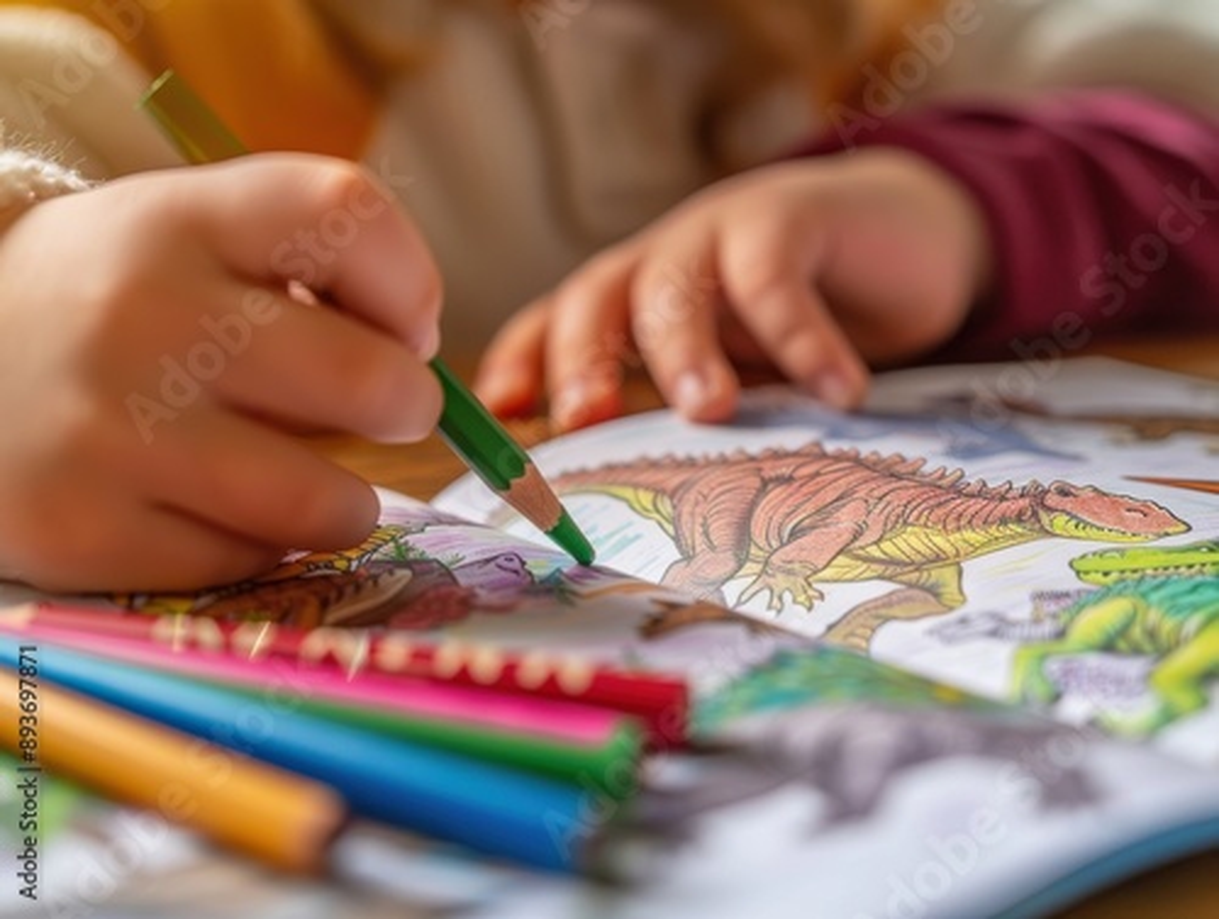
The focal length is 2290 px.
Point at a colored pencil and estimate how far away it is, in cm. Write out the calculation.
Pixel: (459, 398)
Edge pixels: (157, 81), (591, 559)
Span in the image = √((591 − 157)² + (559 − 81)²) = 646 px
Physical span ≈ 12.5 cm
Distance from the camera = focal length × physical span / span in the image = 2290 × 12.5 / 646 = 44.3 cm
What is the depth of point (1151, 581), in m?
0.408
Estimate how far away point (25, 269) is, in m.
0.440
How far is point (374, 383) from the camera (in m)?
0.426
